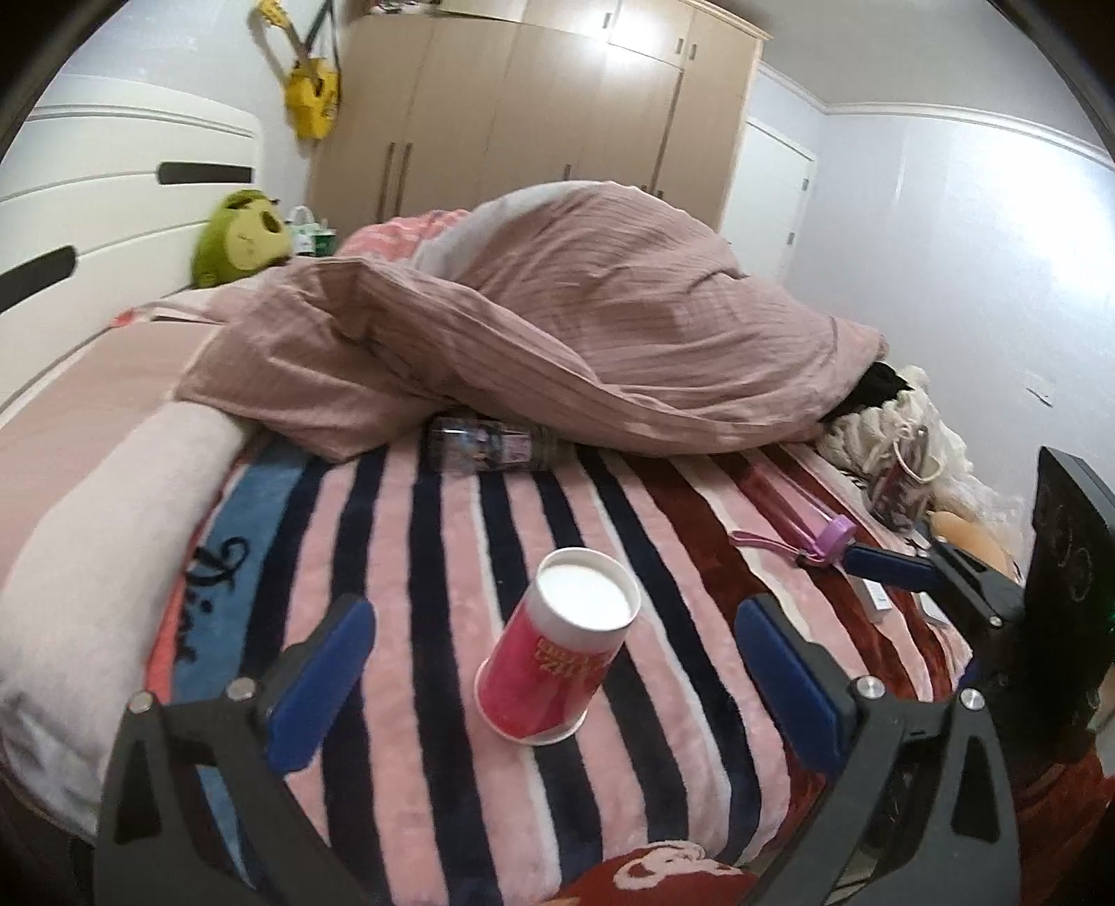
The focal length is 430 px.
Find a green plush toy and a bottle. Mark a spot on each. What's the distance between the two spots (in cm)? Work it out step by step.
Green plush toy: pixel (245, 237), depth ≈ 71.7 cm
Bottle: pixel (466, 444), depth ≈ 46.5 cm
Difference across the image ≈ 84.8 cm
Depth difference = 71.7 − 46.5 = 25.2 cm
Distance = √(difference across the image² + depth difference²) = √(84.8² + 25.2²) = 88.5 cm
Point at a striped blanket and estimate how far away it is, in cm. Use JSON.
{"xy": [431, 810], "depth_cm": 18.8}
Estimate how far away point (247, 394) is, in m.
0.36
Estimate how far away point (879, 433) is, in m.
0.67
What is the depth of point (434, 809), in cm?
18.9
